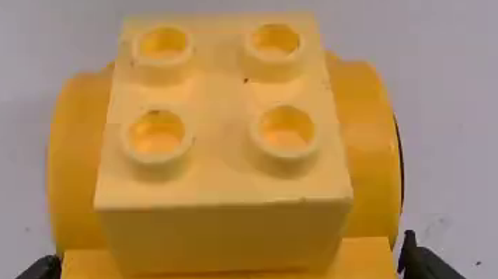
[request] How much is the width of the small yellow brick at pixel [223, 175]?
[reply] Around 3.1 cm
